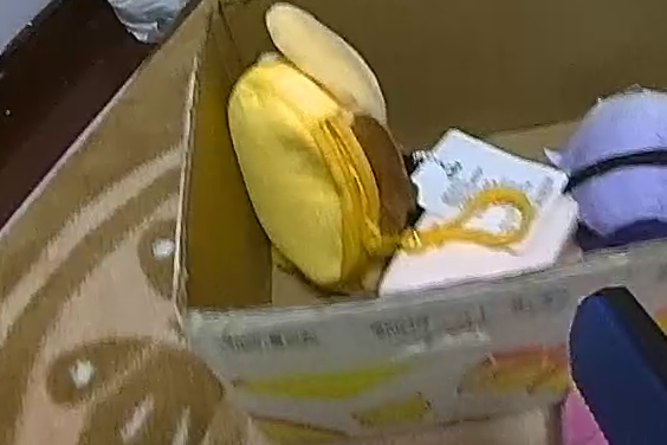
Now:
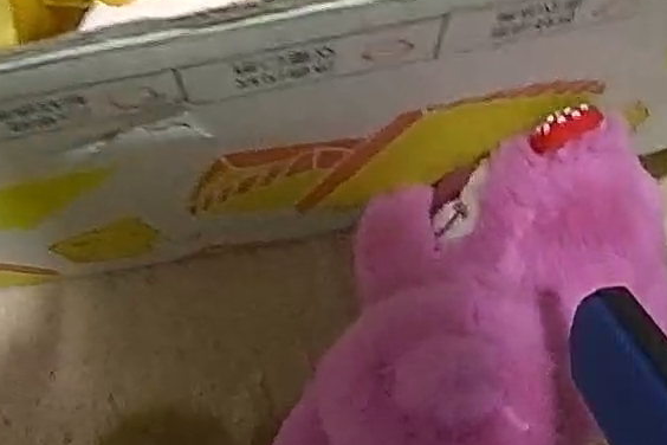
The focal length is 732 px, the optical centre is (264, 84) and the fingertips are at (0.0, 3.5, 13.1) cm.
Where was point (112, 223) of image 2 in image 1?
[403, 398]
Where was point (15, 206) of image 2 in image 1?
[345, 385]
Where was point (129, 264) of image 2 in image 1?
[399, 429]
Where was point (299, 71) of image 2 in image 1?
[547, 302]
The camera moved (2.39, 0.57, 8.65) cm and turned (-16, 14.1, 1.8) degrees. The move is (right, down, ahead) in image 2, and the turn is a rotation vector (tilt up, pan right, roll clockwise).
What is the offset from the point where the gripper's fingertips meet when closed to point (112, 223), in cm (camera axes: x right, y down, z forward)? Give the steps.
Match in image 1: (403, 398)
Lens distortion: too large to triangulate
Depth ≈ 15.6 cm
Right of the camera = (x − centre x) × depth / focal length = (112 − 264) × 15.6 / 732 = -3.2 cm
Down from the camera = (y − centre y) × depth / focal length = (223 − 84) × 15.6 / 732 = 3.0 cm
Offset = (right, down, depth) − fingertips = (-3.2, 3.0, 15.6) − (0.0, 3.5, 13.1) = (-3.2, -0.5, 2.5) cm
If I closed now, would that point be between the fingertips? no
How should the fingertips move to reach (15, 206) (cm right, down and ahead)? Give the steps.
Match in image 1: (345, 385)
Lens distortion: too large to triangulate
Depth ≈ 14.0 cm
Right of the camera ≈ -5.0 cm
Down from the camera ≈ 2.5 cm
Offset = (right, down, depth) − fingertips = (-5.0, 2.5, 14.0) − (0.0, 3.5, 13.1) = (-5.0, -1.0, 0.9) cm
If I closed now, would that point be between the fingertips? maybe
